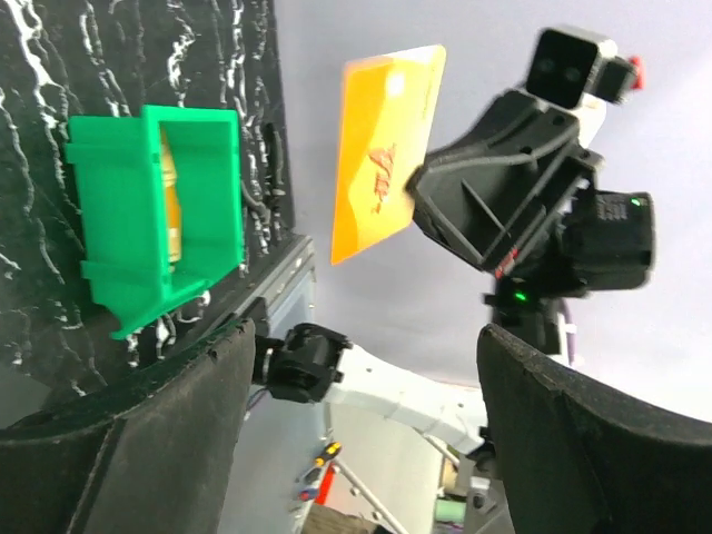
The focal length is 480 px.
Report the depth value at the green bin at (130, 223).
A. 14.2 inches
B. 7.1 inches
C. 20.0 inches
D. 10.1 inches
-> A
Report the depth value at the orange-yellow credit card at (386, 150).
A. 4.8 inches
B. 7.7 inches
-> B
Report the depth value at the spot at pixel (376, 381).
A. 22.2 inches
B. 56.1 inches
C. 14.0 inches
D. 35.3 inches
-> A
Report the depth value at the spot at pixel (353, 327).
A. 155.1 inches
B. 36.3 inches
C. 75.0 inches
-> B
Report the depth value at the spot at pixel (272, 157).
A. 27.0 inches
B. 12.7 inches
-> A
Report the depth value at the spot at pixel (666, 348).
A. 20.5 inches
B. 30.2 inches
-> B
